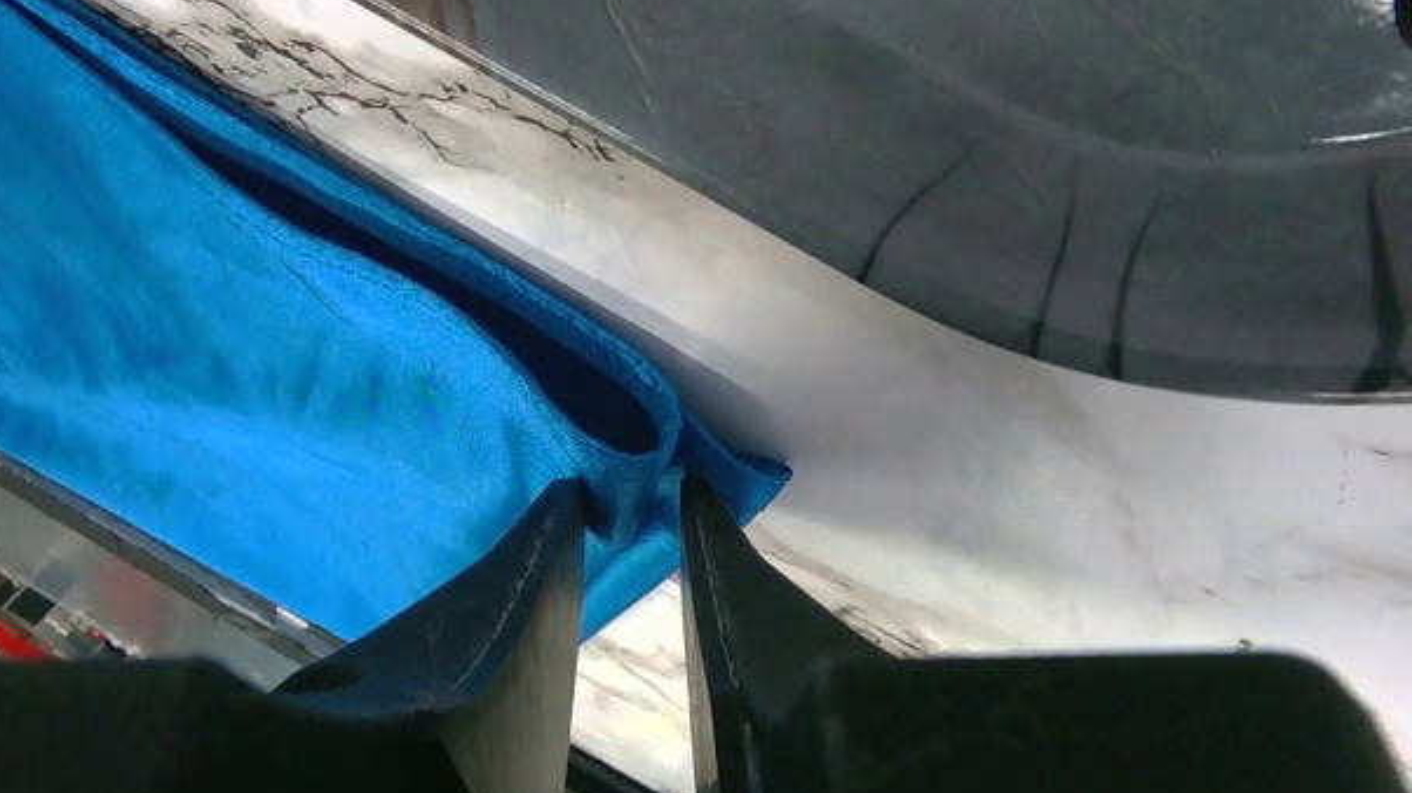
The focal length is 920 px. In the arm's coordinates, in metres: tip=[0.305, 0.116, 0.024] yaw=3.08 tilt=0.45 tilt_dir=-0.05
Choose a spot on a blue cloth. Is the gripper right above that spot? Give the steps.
Blue cloth: at (170, 310)
Where the gripper would land: (630, 501)
Error right in the picture ≈ -0.114 m
Error up in the picture ≈ -0.012 m (measured in the arm's xy plane; from this camera angle, the point appears above the landing spot)
Picture right, in the arm's axes = (cos(yaw), sin(yaw)) = (cos(3.08), sin(3.08)) = (-0.998, 0.062)
Picture up, in the arm's axes = (-sin(yaw), cos(yaw)) = (-0.062, -0.998)
Move = error right × picture right + error up × picture up = -0.114 × (-0.998, 0.062) + (-0.012) × (-0.062, -0.998) = (0.115, 0.005) m
New position = tip + move = (0.305, 0.116) + (0.115, 0.005) = (0.420, 0.121) m
Length of the move = √(0.115² + 0.005²) = 0.115 m
Lined up (within 0.02 m)? 0.115 ≥ 0.02, so no
